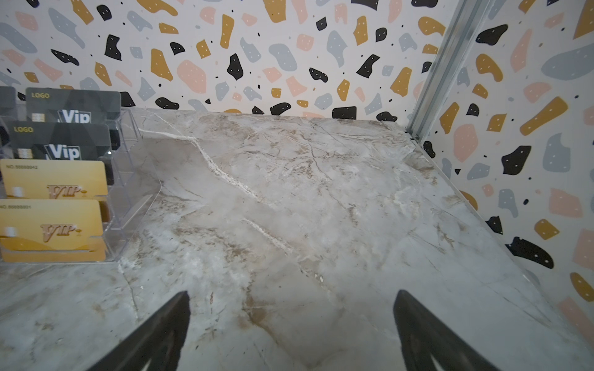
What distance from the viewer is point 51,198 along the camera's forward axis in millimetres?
182

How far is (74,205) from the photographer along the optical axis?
0.584 feet

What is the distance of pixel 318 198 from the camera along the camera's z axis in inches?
10.71

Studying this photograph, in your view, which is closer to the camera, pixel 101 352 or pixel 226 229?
pixel 101 352

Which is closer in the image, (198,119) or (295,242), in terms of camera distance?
(295,242)

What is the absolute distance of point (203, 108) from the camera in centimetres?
46.7

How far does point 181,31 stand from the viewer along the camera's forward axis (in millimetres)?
388

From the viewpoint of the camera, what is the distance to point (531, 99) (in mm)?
278

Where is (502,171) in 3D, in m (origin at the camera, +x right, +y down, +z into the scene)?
(0.313, -0.018, 0.309)

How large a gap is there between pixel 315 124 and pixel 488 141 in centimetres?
28.8

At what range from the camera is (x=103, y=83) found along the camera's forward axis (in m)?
0.433

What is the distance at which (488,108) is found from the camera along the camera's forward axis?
33.5 centimetres

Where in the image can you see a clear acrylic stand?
[135, 167]

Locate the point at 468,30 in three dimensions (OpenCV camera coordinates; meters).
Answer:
(0.313, -0.256, 0.370)

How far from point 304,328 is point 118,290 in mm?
157

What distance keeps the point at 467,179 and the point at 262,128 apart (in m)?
0.380

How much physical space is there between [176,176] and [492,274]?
38.1 cm

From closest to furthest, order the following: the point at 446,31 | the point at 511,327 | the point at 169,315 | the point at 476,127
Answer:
1. the point at 169,315
2. the point at 511,327
3. the point at 476,127
4. the point at 446,31
